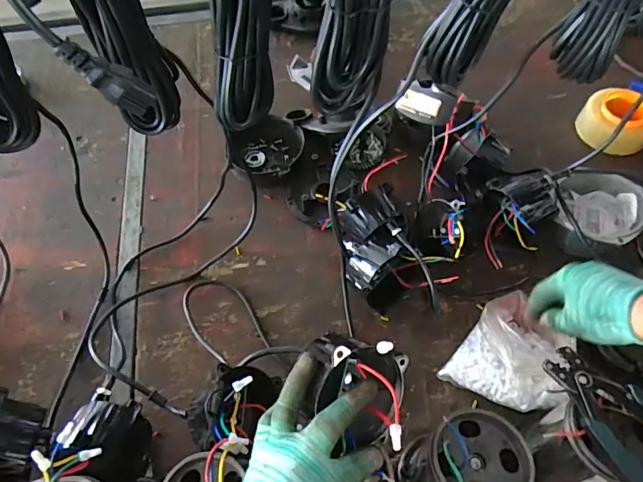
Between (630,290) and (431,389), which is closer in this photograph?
(630,290)

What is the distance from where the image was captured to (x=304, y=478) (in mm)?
342

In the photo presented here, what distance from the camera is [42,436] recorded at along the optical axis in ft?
1.653

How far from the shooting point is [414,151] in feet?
2.749

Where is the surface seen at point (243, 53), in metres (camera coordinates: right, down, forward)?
(-0.071, -0.168, 0.392)

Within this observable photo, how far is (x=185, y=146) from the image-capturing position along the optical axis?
853 mm

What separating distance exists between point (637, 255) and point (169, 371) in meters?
0.739

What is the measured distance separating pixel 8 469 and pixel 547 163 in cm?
92.8

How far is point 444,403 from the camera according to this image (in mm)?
620

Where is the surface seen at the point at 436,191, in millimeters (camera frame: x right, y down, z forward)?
(201, -87, 788)

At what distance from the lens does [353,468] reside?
359mm

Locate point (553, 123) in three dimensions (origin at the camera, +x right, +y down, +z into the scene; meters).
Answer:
(0.435, -0.222, 0.853)

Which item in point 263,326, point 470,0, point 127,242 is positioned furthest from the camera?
point 127,242

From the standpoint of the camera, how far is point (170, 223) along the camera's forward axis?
770mm

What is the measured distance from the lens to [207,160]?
83.6 cm

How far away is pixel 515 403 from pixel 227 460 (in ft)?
1.228

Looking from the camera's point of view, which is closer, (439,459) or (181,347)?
(439,459)

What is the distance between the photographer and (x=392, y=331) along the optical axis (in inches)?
26.72

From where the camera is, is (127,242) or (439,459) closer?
(439,459)

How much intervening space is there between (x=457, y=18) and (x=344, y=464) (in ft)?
1.351

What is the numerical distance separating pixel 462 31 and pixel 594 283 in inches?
10.97

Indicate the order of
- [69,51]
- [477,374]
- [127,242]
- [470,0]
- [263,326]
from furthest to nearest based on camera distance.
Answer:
[127,242], [263,326], [477,374], [470,0], [69,51]

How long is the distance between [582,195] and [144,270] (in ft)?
2.420
